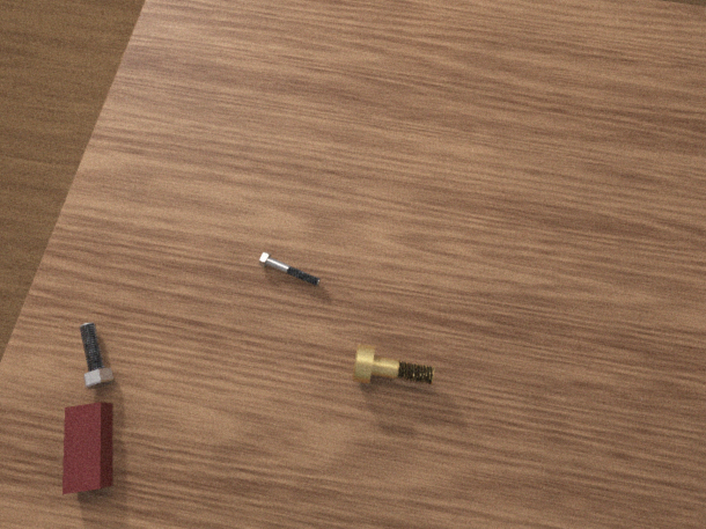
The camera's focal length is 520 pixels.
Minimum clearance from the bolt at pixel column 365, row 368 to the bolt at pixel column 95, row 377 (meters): 0.123 meters
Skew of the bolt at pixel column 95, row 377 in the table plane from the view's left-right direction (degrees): 70 deg
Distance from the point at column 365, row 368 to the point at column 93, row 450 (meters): 0.136 meters
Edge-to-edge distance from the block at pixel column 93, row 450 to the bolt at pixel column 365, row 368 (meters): 0.125 meters
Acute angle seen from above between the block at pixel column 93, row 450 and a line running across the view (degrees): 82 deg
